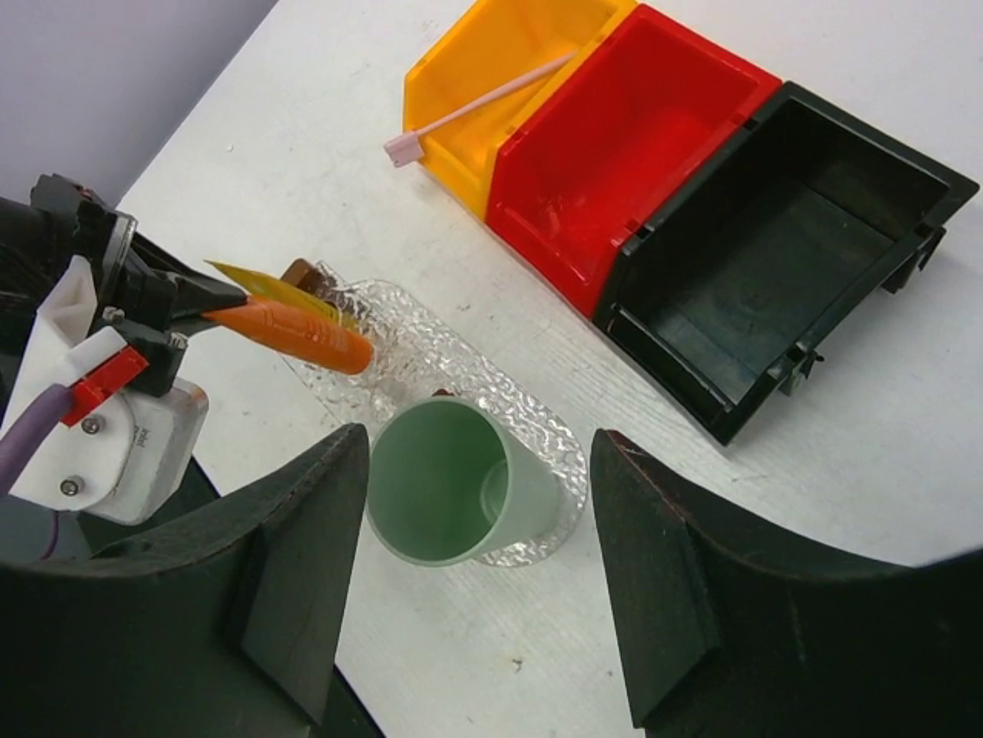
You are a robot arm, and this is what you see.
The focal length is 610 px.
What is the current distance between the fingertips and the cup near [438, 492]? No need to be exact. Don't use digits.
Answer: ten inches
